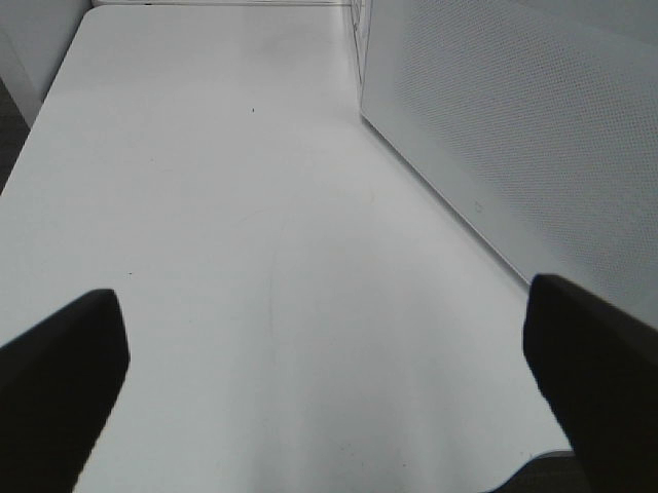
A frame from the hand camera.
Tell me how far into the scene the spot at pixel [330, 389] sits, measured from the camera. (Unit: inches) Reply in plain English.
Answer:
The distance between the lens and the spot at pixel [330, 389] is 14.1 in.
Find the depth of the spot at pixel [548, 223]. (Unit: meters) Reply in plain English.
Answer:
The range from the camera to the spot at pixel [548, 223] is 0.362 m.
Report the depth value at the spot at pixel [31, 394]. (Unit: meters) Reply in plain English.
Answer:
Seen from the camera, the spot at pixel [31, 394] lies at a depth of 0.084 m.
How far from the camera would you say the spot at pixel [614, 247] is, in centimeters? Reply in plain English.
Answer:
The spot at pixel [614, 247] is at a depth of 32.0 cm.
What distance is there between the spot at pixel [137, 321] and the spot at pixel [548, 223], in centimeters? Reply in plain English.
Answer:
The segment joining the spot at pixel [137, 321] and the spot at pixel [548, 223] has a length of 31.2 cm.
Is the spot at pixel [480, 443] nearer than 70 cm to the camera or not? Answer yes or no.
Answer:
yes
